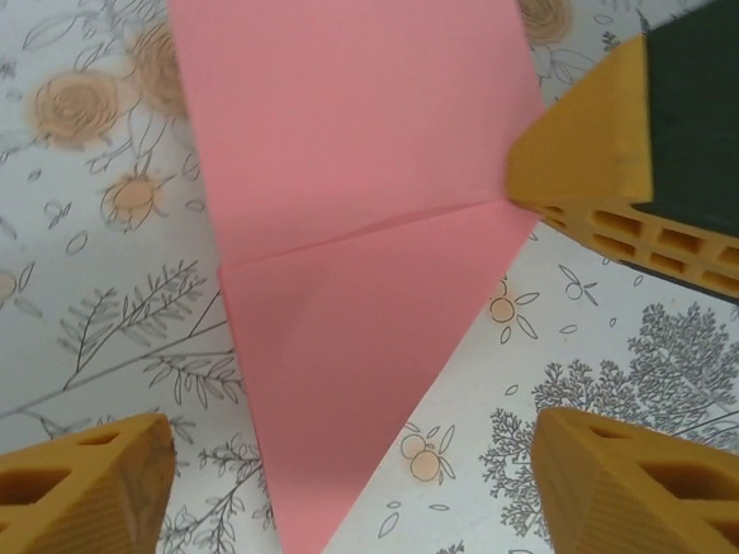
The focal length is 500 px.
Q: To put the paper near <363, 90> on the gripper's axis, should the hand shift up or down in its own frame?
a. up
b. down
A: a
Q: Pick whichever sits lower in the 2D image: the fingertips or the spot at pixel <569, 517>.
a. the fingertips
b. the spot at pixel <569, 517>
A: b
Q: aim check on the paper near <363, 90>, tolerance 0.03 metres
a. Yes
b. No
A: b
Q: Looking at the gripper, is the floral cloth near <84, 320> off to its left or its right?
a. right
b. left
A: b
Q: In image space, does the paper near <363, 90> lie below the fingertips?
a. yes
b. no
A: b
